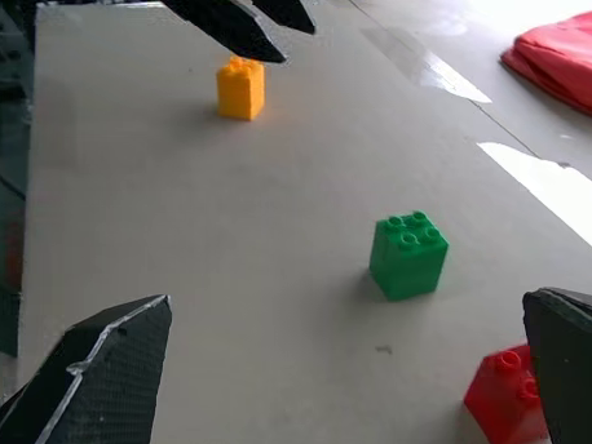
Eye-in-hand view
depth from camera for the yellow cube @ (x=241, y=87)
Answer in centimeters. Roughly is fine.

roughly 43 cm

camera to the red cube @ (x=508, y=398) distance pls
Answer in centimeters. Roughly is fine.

roughly 20 cm

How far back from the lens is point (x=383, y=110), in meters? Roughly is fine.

roughly 0.46 m

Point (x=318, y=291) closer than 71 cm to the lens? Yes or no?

yes

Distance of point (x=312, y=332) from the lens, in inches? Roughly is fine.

roughly 10 in

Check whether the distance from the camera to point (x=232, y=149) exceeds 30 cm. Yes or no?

yes

